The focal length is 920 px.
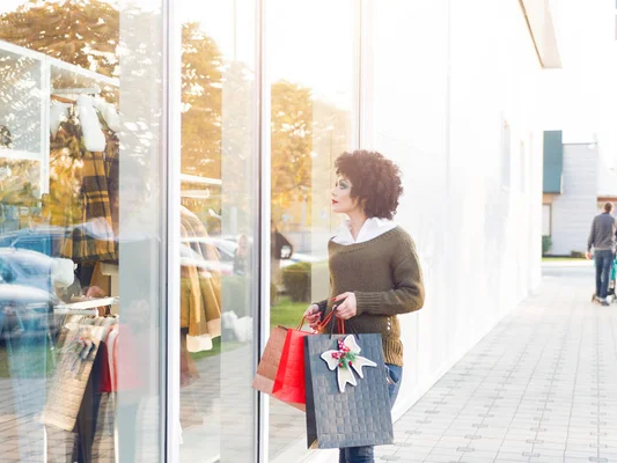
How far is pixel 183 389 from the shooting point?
354 cm

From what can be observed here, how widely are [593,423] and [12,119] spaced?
5.41m

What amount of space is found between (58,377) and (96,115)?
0.85m

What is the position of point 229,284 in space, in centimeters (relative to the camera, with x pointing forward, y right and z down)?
(403, -35, 23)

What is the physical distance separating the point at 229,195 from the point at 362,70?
253cm

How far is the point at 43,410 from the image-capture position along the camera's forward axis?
2858 mm

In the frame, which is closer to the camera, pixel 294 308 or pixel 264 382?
pixel 264 382

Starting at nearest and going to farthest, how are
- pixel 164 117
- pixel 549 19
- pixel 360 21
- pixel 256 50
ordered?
1. pixel 164 117
2. pixel 256 50
3. pixel 360 21
4. pixel 549 19

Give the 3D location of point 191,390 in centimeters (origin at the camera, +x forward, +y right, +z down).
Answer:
(362, -46, 63)

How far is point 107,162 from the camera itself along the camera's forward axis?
3.06 m

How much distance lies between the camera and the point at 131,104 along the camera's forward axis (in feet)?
10.3

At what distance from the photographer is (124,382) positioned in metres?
3.15

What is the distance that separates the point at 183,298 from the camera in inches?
139

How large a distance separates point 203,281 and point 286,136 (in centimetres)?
134

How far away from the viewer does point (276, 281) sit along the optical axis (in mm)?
4611

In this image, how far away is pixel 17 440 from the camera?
2741mm

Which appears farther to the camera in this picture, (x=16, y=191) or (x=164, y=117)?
(x=164, y=117)

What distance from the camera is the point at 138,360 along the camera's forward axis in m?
3.21

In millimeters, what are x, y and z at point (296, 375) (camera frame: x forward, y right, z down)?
(3301, -42, 518)

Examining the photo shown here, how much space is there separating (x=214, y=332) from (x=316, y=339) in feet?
2.42

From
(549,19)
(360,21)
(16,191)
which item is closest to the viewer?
(16,191)

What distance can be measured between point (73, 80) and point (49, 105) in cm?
14

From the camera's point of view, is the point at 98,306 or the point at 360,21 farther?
the point at 360,21
